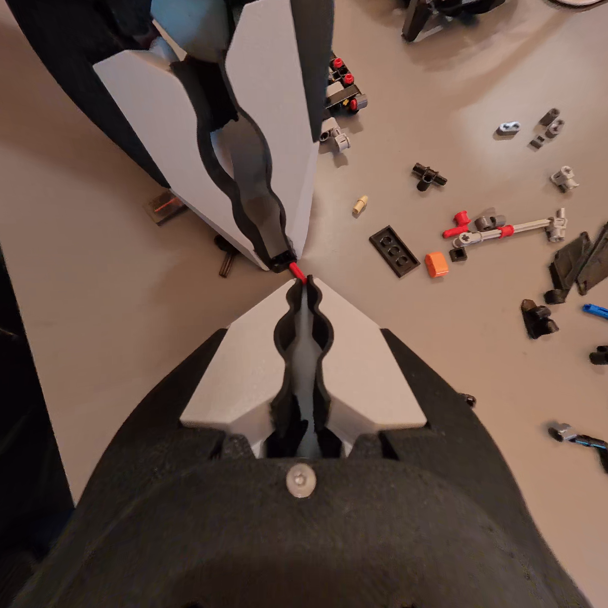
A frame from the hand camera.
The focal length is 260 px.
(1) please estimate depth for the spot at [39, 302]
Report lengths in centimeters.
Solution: 15 cm
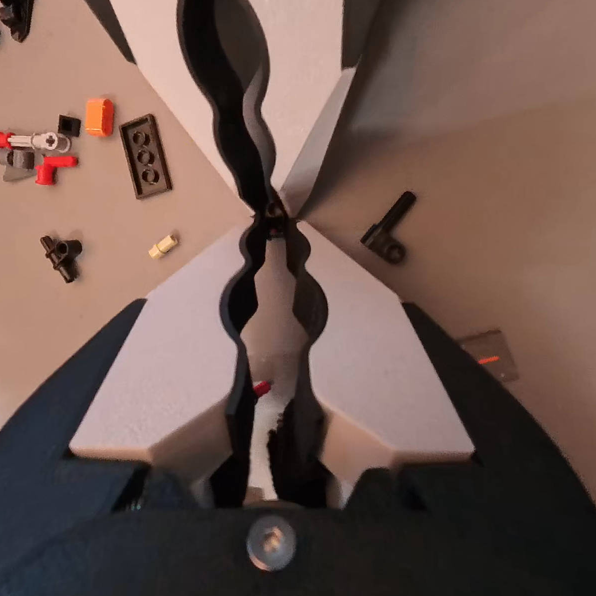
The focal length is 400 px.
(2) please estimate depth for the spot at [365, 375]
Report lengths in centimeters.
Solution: 8 cm
